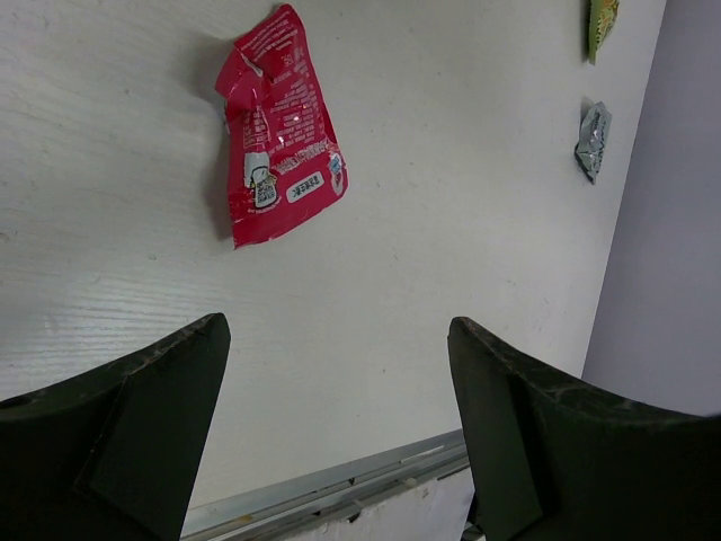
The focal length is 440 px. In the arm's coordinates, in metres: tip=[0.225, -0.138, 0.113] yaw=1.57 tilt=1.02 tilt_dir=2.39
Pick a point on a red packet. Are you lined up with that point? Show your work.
Red packet: at (288, 175)
Going straight down, the gripper lands at: (194, 281)
Gap right in the image ~ 0.045 m
Gap up in the image ~ 0.050 m
Image right, in the arm's axes = (cos(yaw), sin(yaw)) = (cos(1.57), sin(1.57)) = (0.001, 1.000)
Image up, in the arm's axes = (-sin(yaw), cos(yaw)) = (-1.000, 0.001)
Move = gap right * image right + gap up * image up = 0.045 * (0.001, 1.000) + 0.050 * (-1.000, 0.001) = (-0.050, 0.045) m
Goal = tip + move = (0.225, -0.138) + (-0.050, 0.045) = (0.175, -0.093) m
Length of the move = sqrt((-0.050)**2 + 0.045**2) = 0.067 m
Lined up (within 0.02 m)? 0.067 >= 0.02, so no
